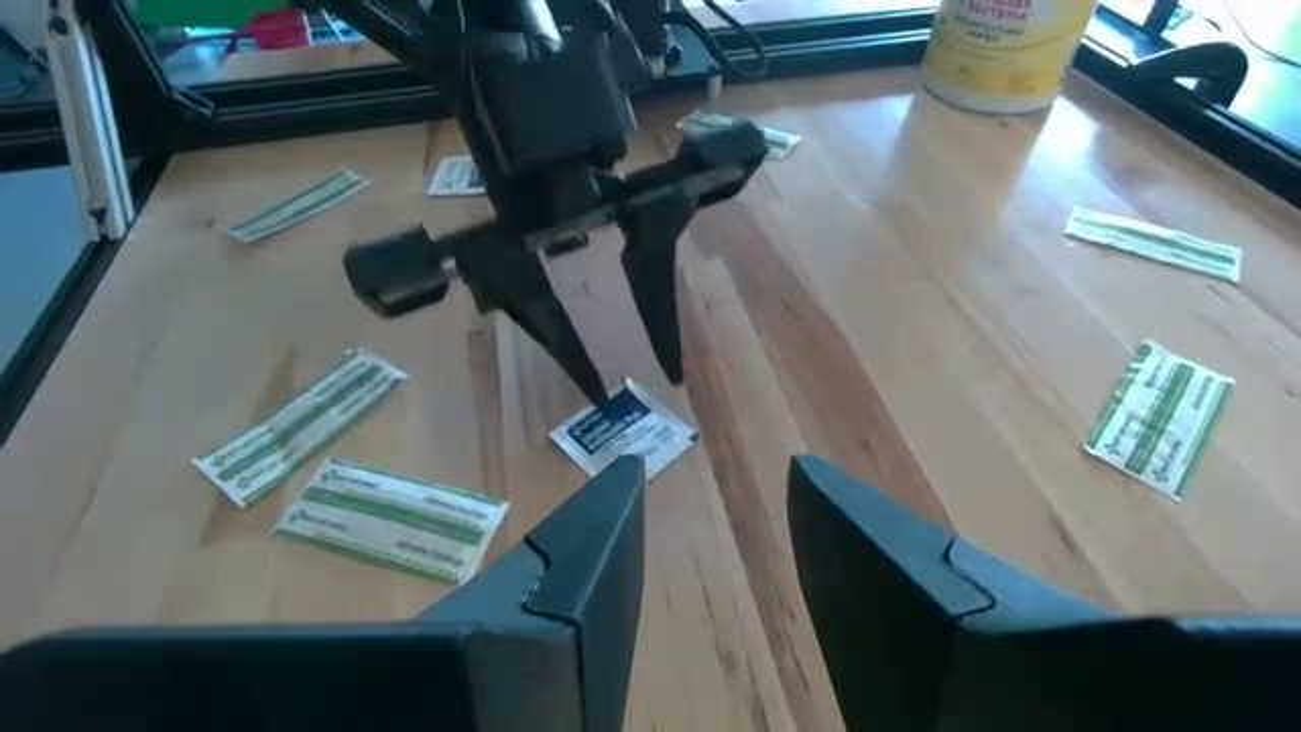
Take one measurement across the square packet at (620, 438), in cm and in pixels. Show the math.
Actual size ≈ 4.8 cm
Opposite edges: (586, 473), (657, 402)
Size in pixels = √((657 − 586)² + (473 − 402)²) = 100 px
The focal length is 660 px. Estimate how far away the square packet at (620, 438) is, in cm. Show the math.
Distance from the camera = focal length × actual size / size in pixels = 660 × 4.8 / 100 = 31.7 cm
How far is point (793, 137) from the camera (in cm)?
48.1
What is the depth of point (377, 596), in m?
0.248
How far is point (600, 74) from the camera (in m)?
0.221
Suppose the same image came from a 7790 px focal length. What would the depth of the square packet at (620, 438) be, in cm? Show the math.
Distance from the camera = focal length × actual size / size in pixels = 7790 × 4.8 / 100 = 373.9 cm
